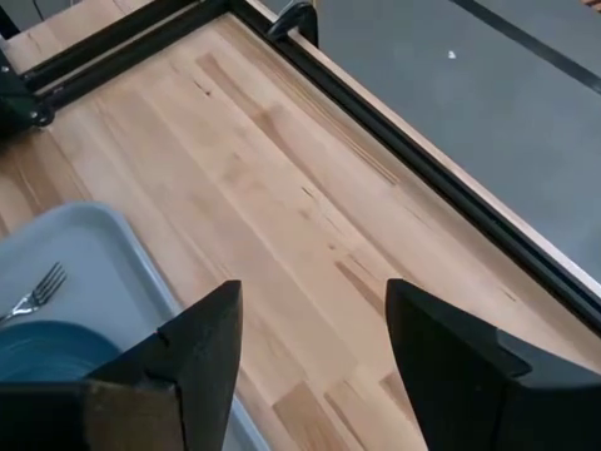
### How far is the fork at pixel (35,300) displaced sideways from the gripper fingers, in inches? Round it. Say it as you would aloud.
Eleven inches left

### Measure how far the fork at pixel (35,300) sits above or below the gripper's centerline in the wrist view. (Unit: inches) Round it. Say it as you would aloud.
Seven inches down

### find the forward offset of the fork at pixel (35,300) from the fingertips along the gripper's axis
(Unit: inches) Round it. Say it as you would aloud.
Eleven inches

